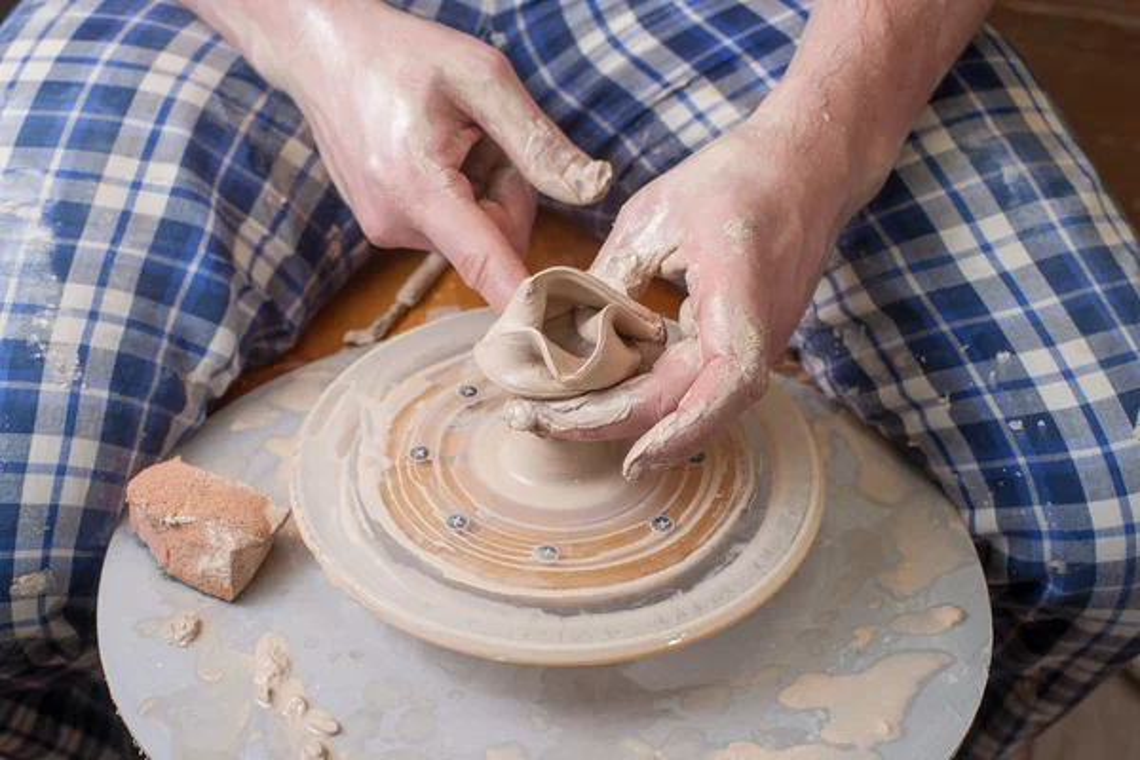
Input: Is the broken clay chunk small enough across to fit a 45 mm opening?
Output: no
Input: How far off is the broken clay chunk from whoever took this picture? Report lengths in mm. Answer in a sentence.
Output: The estimated depth of the broken clay chunk from the camera is 777 mm.
